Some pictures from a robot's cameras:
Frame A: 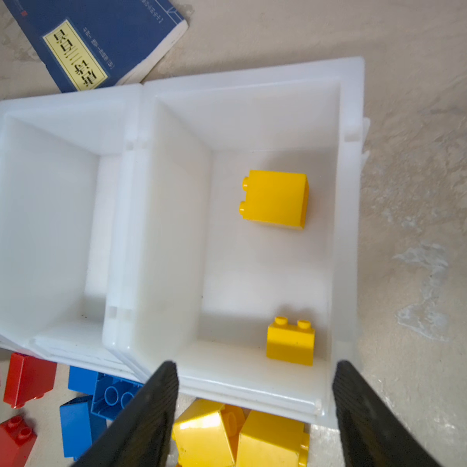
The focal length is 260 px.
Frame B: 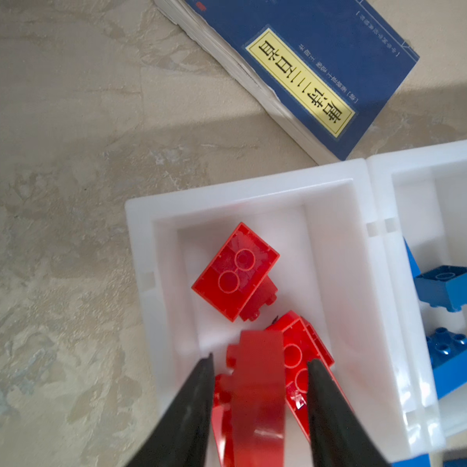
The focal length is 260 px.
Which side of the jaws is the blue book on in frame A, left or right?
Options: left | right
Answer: left
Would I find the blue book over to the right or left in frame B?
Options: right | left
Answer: right
